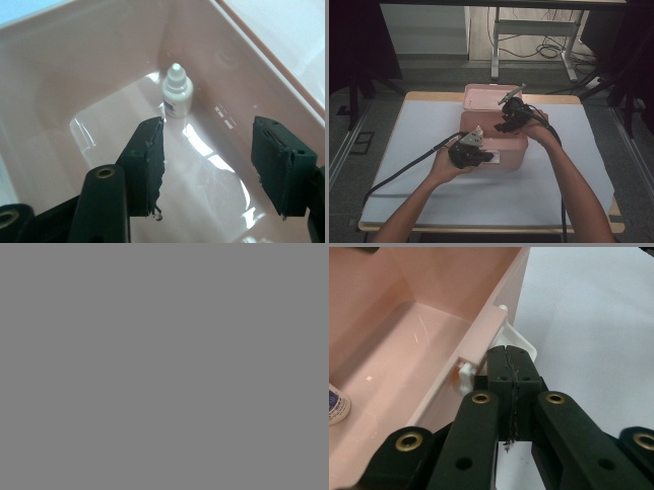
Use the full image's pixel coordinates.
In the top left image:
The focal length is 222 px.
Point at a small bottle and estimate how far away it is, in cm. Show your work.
Position in the image: (178, 93)
Edges: (163, 90), (192, 90)
Span in pixels = 192 - 163 = 29 px
Physical span ≈ 2.8 cm
Distance from the camera = focal length × physical span / span in pixels = 222 × 2.8 / 29 = 21.4 cm
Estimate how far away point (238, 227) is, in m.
0.22
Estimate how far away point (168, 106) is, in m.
0.23
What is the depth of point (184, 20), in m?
0.20
